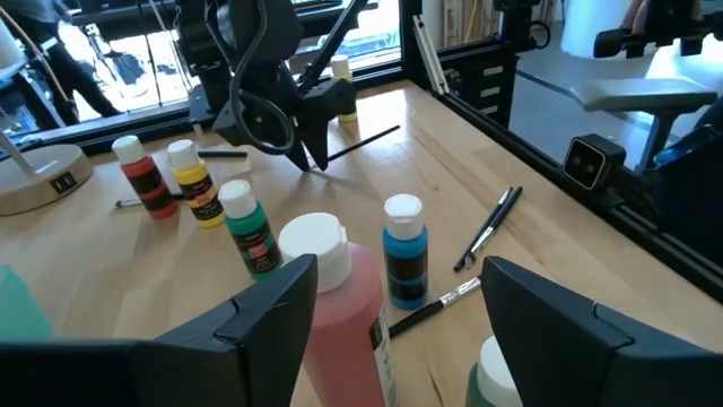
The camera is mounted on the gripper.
So in this shot, is the blue bottle at [404, 231] right or left of the red bottle at [139, 167]? -> right
Is the blue bottle at [404, 231] to the right of the green bottle at [246, 222] or to the left of it, in the image? -> right
The pink-red bottle at [347, 362] stays where it is. Does the red bottle at [139, 167] need to be moved left or right to reach it? -> right
